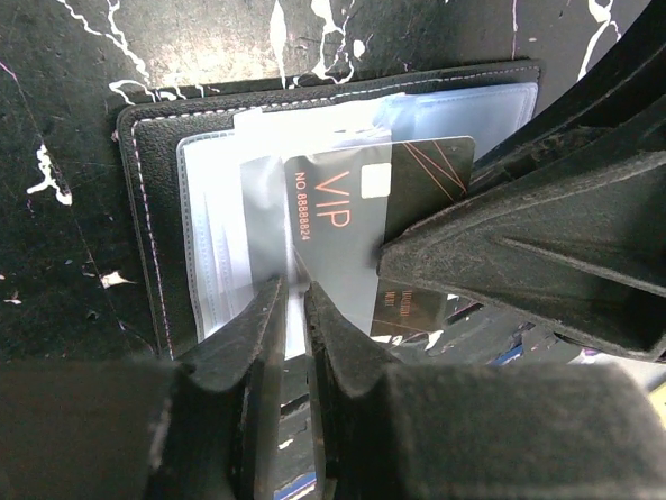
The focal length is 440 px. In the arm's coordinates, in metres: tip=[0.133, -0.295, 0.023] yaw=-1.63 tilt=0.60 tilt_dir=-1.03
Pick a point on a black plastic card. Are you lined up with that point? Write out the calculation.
Black plastic card: pixel (340, 202)
Spot straight below the gripper: (293, 289)
Error right in the image ≈ 0.012 m
Error up in the image ≈ 0.033 m
Image right, in the arm's axes = (cos(yaw), sin(yaw)) = (cos(-1.63), sin(-1.63)) = (-0.059, -0.998)
Image up, in the arm's axes = (-sin(yaw), cos(yaw)) = (0.998, -0.059)
Move = error right × image right + error up × image up = 0.012 × (-0.059, -0.998) + 0.033 × (0.998, -0.059) = (0.032, -0.014) m
New position = tip + move = (0.133, -0.295) + (0.032, -0.014) = (0.165, -0.309) m
Length of the move = √(0.032² + (-0.014)²) = 0.035 m
Lined up (within 0.02 m)? 0.035 ≥ 0.02, so no
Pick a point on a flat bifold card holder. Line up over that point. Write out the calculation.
Flat bifold card holder: pixel (147, 230)
Spot straight below the gripper: (293, 289)
Error right in the image ≈ -0.042 m
Error up in the image ≈ 0.031 m
Image right, in the arm's axes = (cos(yaw), sin(yaw)) = (cos(-1.63), sin(-1.63)) = (-0.059, -0.998)
Image up, in the arm's axes = (-sin(yaw), cos(yaw)) = (0.998, -0.059)
Move = error right × image right + error up × image up = -0.042 × (-0.059, -0.998) + 0.031 × (0.998, -0.059) = (0.033, 0.040) m
New position = tip + move = (0.133, -0.295) + (0.033, 0.040) = (0.166, -0.255) m
Length of the move = √(0.033² + 0.040²) = 0.052 m
Lined up before moving (within 0.02 m)? 0.052 ≥ 0.02, so no
